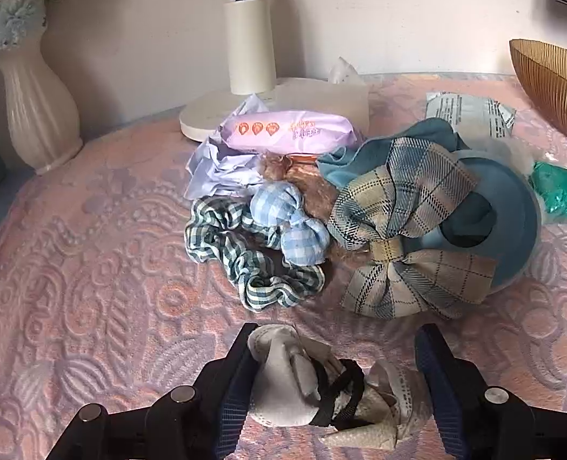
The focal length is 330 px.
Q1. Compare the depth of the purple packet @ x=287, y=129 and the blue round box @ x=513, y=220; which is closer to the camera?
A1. the blue round box

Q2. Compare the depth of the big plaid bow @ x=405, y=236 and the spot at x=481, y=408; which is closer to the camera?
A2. the spot at x=481, y=408

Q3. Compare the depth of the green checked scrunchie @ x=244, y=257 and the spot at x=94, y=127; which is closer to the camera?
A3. the green checked scrunchie @ x=244, y=257

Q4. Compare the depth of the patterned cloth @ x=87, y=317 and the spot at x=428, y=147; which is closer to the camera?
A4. the spot at x=428, y=147

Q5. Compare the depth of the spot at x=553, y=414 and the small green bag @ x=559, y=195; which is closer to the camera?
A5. the spot at x=553, y=414

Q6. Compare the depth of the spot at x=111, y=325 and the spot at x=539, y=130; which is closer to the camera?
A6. the spot at x=111, y=325

